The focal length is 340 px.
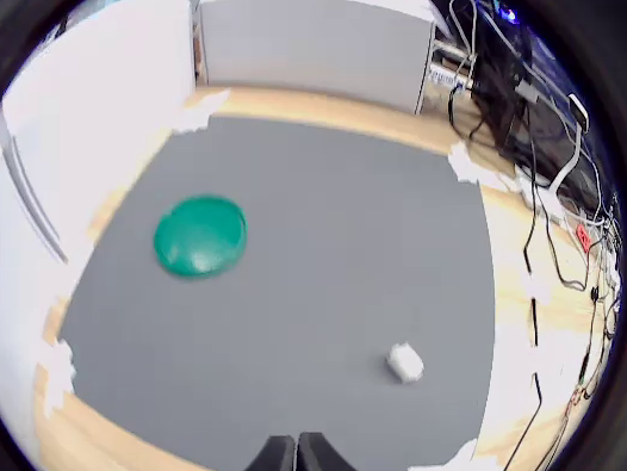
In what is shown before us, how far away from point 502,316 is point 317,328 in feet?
0.582

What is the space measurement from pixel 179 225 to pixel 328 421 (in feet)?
0.693

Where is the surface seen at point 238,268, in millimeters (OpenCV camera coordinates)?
(-60, 27, 270)

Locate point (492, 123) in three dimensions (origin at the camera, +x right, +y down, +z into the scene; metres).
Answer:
(0.300, -0.192, 0.422)

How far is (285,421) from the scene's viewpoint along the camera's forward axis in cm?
19.9

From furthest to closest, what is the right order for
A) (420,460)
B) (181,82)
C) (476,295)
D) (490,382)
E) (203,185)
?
1. (181,82)
2. (203,185)
3. (476,295)
4. (490,382)
5. (420,460)

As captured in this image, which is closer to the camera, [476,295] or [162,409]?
[162,409]

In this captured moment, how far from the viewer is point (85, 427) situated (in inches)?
6.44

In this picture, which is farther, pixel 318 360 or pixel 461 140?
pixel 461 140

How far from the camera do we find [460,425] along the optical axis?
19.4 cm

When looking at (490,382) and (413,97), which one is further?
(413,97)

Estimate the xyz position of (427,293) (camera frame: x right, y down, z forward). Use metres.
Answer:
(0.096, 0.047, 0.264)

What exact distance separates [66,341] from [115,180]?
0.667 ft

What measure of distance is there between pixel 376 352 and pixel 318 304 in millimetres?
58

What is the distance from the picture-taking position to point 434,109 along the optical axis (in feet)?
1.517

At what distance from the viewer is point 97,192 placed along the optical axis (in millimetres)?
298

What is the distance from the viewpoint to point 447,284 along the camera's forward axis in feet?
0.887

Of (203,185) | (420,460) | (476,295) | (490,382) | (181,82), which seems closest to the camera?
(420,460)

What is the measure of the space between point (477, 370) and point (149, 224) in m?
0.328

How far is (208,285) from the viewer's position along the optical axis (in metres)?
0.259

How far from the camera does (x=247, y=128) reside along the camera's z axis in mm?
389

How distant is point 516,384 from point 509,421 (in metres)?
0.039

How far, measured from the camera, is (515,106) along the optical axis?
0.325 meters
